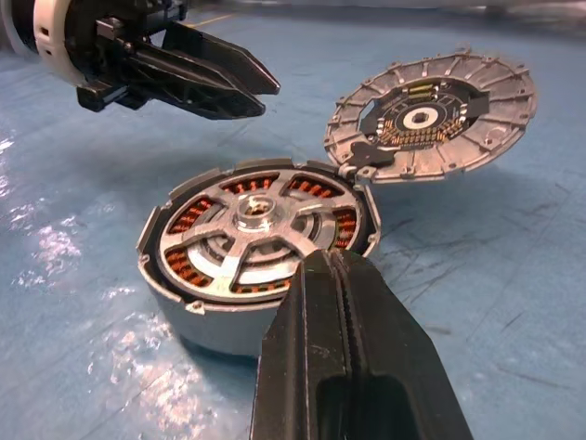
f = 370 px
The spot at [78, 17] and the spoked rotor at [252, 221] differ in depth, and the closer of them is the spoked rotor at [252, 221].
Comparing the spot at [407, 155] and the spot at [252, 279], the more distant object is the spot at [407, 155].
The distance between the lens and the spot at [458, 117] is 0.171 m.
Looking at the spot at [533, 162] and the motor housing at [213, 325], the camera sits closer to the motor housing at [213, 325].
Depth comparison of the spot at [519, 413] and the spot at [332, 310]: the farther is the spot at [519, 413].
